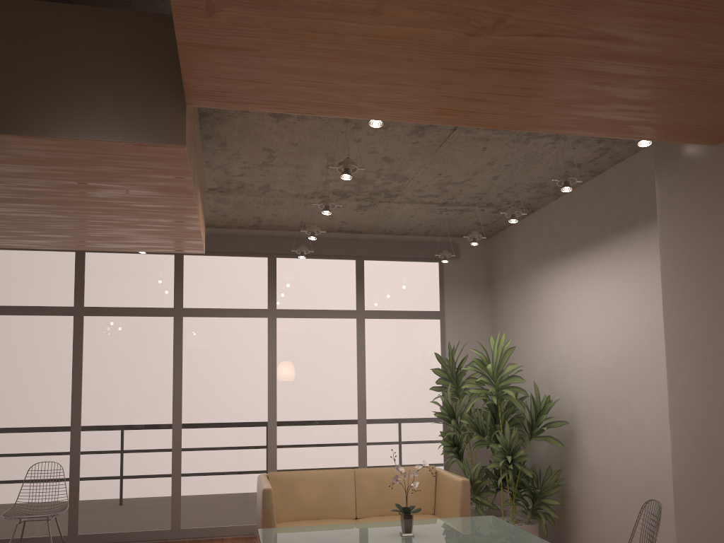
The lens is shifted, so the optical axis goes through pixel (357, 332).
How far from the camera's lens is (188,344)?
22.4 ft

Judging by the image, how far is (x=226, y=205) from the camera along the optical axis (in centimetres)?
614

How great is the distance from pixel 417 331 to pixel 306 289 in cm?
139

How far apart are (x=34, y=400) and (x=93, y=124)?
4.78 metres

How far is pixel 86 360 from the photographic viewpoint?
260 inches

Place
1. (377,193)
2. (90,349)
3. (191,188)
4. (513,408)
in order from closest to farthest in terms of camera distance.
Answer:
(191,188)
(377,193)
(513,408)
(90,349)

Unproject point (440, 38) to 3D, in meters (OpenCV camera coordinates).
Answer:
(0.29, -1.01, 2.15)

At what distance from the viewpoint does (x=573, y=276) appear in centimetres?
578

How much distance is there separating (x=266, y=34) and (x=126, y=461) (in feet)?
18.0

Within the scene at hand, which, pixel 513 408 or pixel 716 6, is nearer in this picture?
pixel 716 6

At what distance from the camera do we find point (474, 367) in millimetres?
5842

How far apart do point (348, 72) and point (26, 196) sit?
6.37ft

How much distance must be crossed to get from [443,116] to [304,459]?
4923 mm

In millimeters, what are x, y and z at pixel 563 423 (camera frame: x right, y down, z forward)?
(1888, 840, 5712)

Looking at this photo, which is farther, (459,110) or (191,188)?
(191,188)

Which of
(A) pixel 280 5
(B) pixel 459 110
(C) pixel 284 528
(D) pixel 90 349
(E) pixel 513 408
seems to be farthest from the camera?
(D) pixel 90 349

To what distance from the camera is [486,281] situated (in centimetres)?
760

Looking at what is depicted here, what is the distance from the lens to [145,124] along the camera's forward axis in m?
2.60

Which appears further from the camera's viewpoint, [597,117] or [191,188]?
[191,188]

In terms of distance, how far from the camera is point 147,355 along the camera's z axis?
6.73 meters

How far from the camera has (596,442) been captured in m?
5.40

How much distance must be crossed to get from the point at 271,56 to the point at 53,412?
543 cm

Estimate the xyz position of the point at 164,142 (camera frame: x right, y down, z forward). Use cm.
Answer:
(-81, -79, 261)
